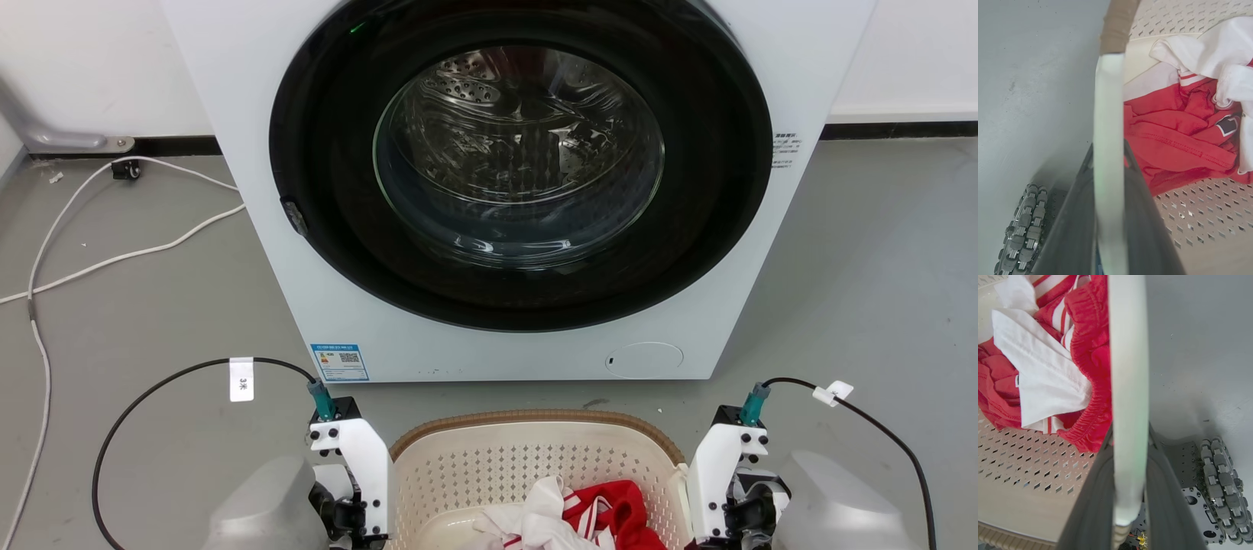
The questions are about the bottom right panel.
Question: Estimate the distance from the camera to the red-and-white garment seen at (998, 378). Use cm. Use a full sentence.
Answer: The red-and-white garment seen at (998, 378) lies at roughly 24.4cm from the camera.

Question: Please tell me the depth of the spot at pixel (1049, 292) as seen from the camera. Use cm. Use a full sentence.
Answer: The distance between the lens and the spot at pixel (1049, 292) is 20.3cm.

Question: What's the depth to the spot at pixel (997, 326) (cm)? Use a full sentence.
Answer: The z-distance from the camera to the spot at pixel (997, 326) is 18.6cm.

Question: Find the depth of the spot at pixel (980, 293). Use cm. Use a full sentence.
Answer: Looking through the camera, the spot at pixel (980, 293) is about 25.4cm away.

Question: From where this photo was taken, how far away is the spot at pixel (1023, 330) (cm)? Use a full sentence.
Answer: Measured from the camera, the spot at pixel (1023, 330) is 18.3cm away.

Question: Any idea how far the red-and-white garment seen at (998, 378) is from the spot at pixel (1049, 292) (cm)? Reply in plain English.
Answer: Straight-line distance, the red-and-white garment seen at (998, 378) to the spot at pixel (1049, 292): 12.1cm.

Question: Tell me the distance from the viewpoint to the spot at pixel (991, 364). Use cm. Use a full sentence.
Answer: The spot at pixel (991, 364) lies at roughly 25.0cm from the camera.

